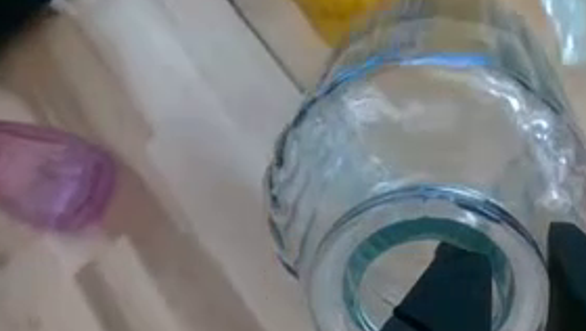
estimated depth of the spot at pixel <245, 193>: 49.1 centimetres
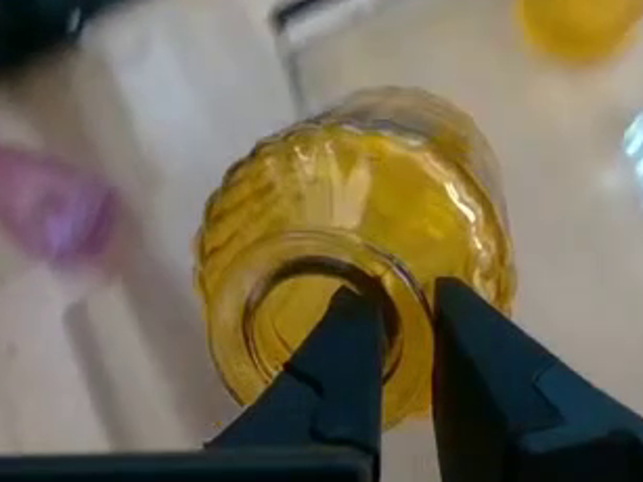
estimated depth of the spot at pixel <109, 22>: 55.2 centimetres
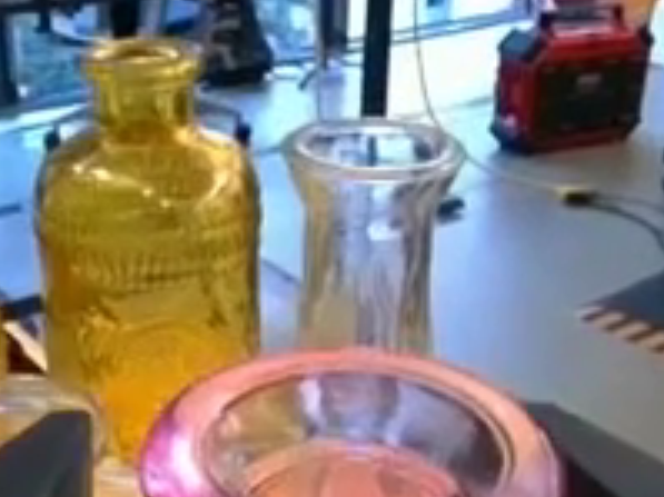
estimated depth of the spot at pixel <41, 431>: 9.5 centimetres
